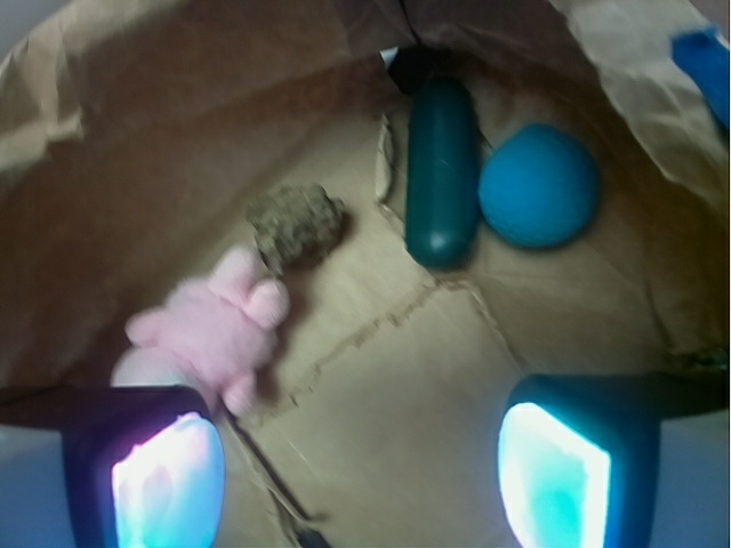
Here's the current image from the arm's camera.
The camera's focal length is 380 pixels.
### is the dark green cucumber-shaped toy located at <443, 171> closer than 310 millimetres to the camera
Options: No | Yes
Yes

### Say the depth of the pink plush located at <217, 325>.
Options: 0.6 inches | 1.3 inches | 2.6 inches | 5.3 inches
5.3 inches

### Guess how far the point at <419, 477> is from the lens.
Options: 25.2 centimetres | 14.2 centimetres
14.2 centimetres

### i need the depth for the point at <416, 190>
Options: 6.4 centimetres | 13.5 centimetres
13.5 centimetres

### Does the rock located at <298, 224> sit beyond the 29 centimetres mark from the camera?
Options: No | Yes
No

